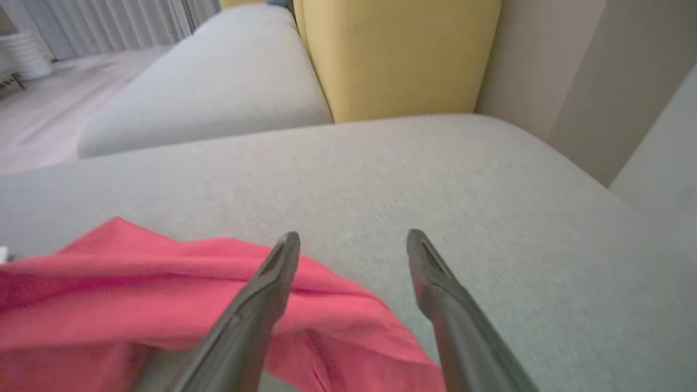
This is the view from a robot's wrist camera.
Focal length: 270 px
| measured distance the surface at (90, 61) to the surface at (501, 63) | 392.4 centimeters |
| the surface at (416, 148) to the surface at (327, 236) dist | 19.3 centimeters |
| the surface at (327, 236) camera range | 24.6 centimeters |
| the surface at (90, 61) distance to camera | 265.6 centimeters |
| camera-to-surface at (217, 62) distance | 77.8 centimeters |
